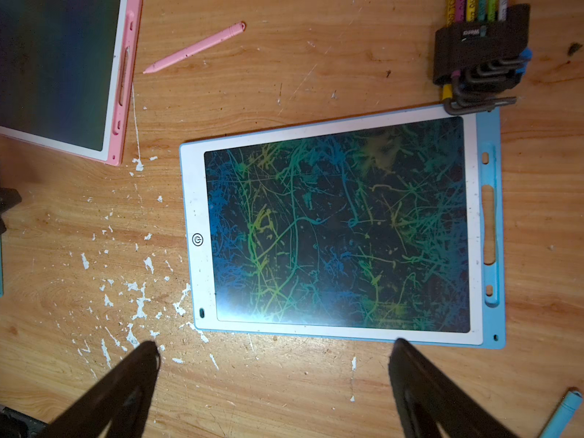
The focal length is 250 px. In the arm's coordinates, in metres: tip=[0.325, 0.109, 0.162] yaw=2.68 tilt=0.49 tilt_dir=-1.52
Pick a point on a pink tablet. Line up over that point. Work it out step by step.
Pink tablet: at (49, 55)
Spot straight below the gripper: (315, 266)
Gap right in the picture ≈ -0.331 m
Gap up in the picture ≈ 0.226 m
Picture right, in the arm's axes = (cos(yaw), sin(yaw)) = (cos(2.68), sin(2.68)) = (-0.895, 0.445)
Picture up, in the arm's axes = (-sin(yaw), cos(yaw)) = (-0.445, -0.895)
Move = gap right × picture right + gap up × picture up = -0.331 × (-0.895, 0.445) + 0.226 × (-0.445, -0.895) = (0.196, -0.350) m
Target = tip + move = (0.325, 0.109) + (0.196, -0.350) = (0.521, -0.241) m
Distance to move = √(0.196² + (-0.350)²) = 0.401 m
Lined up to begin with (within 0.02 m)? 0.401 ≥ 0.02, so no
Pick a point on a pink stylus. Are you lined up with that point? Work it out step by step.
Pink stylus: at (236, 29)
Spot straight below the gripper: (315, 266)
Gap right in the picture ≈ -0.079 m
Gap up in the picture ≈ 0.214 m
Picture right, in the arm's axes = (cos(yaw), sin(yaw)) = (cos(2.68), sin(2.68)) = (-0.895, 0.445)
Picture up, in the arm's axes = (-sin(yaw), cos(yaw)) = (-0.445, -0.895)
Move = gap right × picture right + gap up × picture up = -0.079 × (-0.895, 0.445) + 0.214 × (-0.445, -0.895) = (-0.025, -0.227) m
Target = tip + move = (0.325, 0.109) + (-0.025, -0.227) = (0.300, -0.118) m
Distance to move = √((-0.025)² + (-0.227)²) = 0.228 m
Lined up (within 0.02 m)? 0.228 ≥ 0.02, so no
